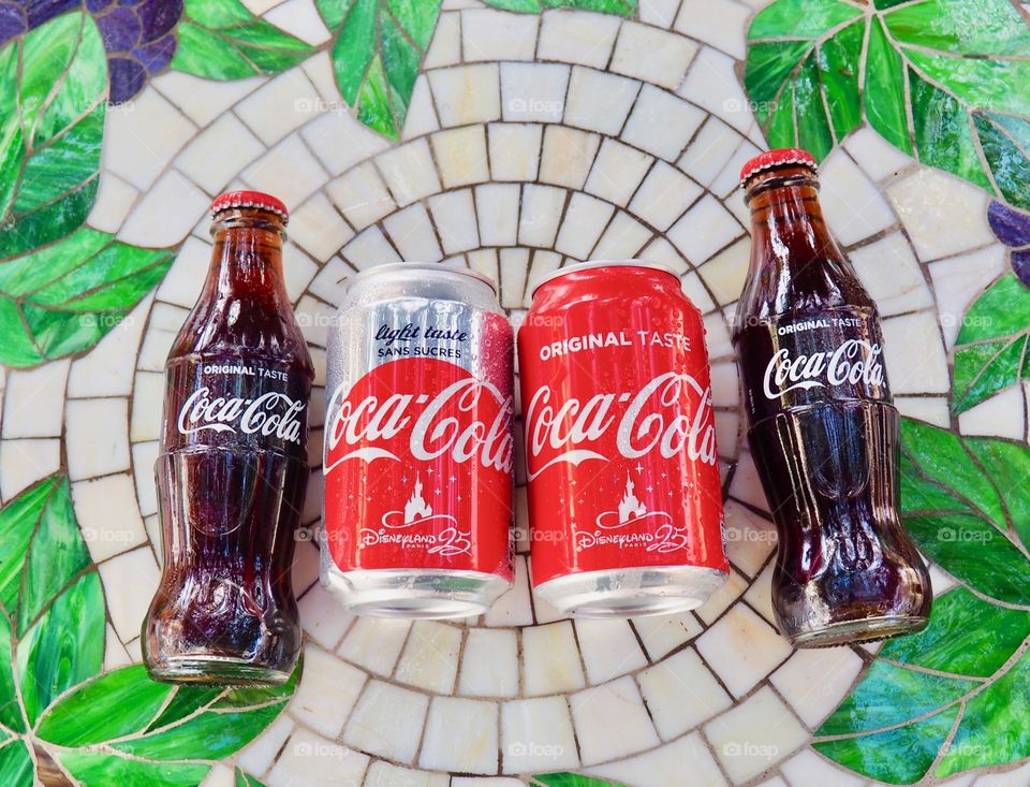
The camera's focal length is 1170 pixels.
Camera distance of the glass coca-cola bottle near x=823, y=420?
0.403m.
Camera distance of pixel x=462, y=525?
0.387m.
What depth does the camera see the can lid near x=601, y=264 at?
0.404m.
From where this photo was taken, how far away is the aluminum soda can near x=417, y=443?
0.391m.
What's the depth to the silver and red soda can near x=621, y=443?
0.390m.
